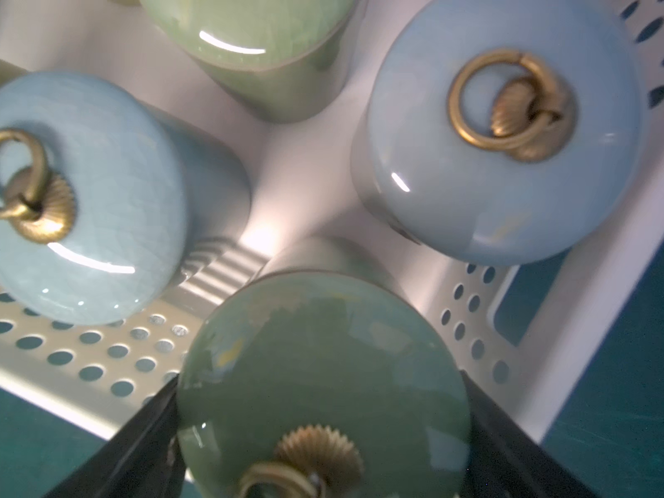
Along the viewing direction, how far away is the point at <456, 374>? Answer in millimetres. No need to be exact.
77 millimetres
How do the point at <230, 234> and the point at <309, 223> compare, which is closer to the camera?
The point at <230, 234>
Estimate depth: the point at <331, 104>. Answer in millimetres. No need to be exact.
161 millimetres
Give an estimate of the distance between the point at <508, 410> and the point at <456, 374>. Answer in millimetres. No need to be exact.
60 millimetres
